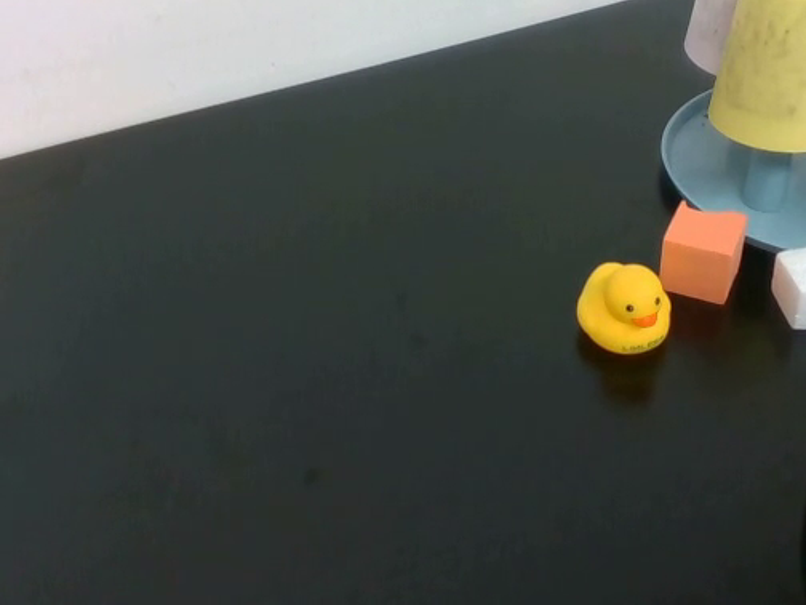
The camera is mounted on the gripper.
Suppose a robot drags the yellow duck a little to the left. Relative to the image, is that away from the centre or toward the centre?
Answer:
Toward the centre
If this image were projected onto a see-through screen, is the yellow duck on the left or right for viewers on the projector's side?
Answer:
Right
